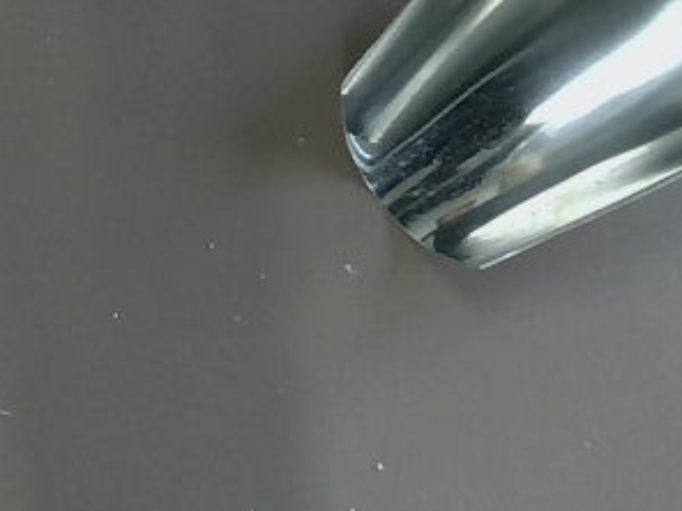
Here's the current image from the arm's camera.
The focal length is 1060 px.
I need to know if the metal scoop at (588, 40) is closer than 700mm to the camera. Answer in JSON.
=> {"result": true}
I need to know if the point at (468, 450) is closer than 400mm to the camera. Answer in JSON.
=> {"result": true}
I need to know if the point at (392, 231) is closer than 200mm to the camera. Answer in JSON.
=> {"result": false}
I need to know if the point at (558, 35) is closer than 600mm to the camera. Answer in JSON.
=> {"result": true}
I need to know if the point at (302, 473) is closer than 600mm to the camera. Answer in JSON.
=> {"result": true}
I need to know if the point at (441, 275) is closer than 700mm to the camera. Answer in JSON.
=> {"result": true}
